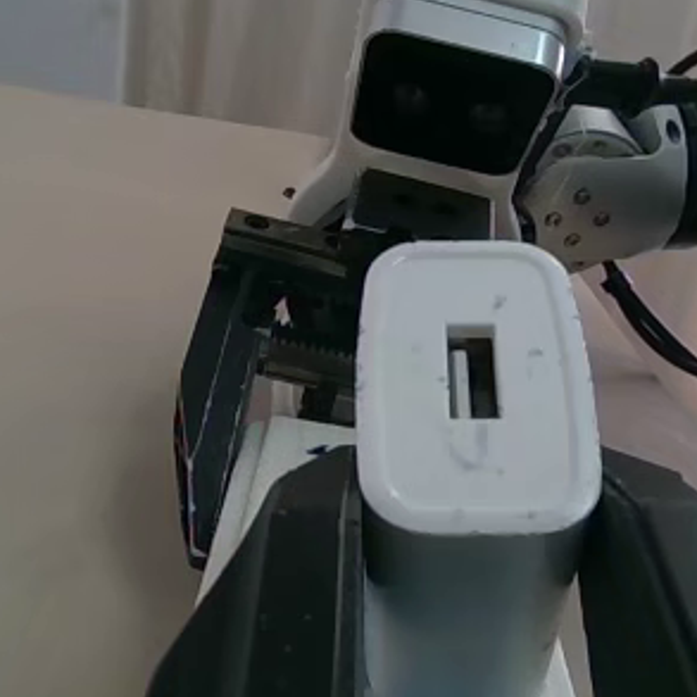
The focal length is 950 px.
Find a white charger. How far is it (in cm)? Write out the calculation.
Location: (476, 403)
Edge pixels: (360, 478), (598, 478)
Span in the image = 598 − 360 = 238 px
Physical span ≈ 2.2 cm
Distance from the camera = focal length × physical span / span in the image = 950 × 2.2 / 238 = 8.8 cm
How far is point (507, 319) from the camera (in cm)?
10.0
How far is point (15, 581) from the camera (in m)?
0.191
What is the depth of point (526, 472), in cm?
8.9
